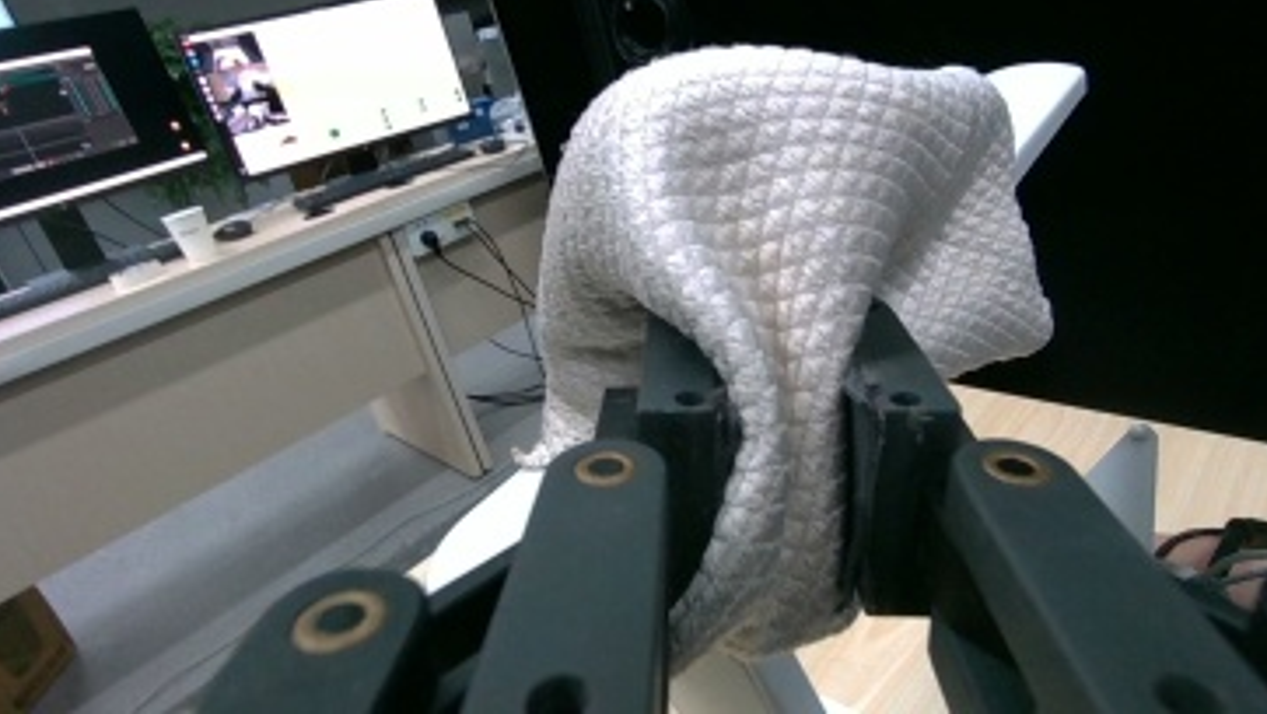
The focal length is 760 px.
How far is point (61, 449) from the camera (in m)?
1.34
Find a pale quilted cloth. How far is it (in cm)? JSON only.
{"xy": [785, 225], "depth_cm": 9.2}
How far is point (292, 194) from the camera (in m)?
2.03
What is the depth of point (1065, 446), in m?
0.55
